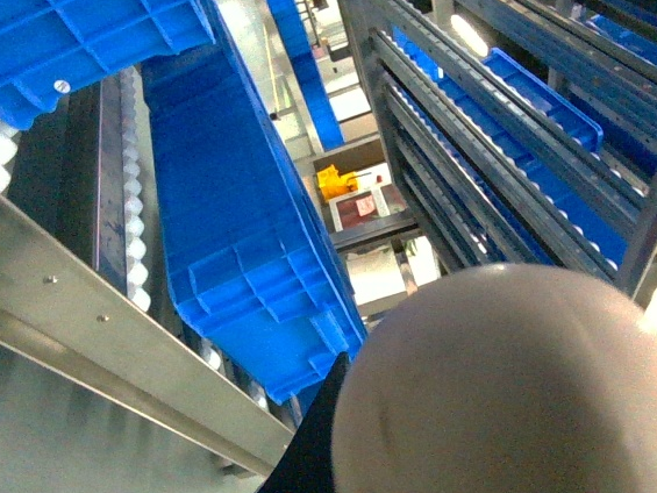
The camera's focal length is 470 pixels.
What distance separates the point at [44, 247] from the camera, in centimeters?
Looks like 30.5 cm.
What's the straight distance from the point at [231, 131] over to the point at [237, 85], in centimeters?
About 11.5 cm apart.
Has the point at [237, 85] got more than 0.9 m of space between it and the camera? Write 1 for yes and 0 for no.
0
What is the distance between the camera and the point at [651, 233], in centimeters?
Close to 47.0 cm.
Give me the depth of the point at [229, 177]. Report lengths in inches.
It's roughly 22.4 in from the lens.
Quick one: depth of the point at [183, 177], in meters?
The point at [183, 177] sits about 0.599 m away.
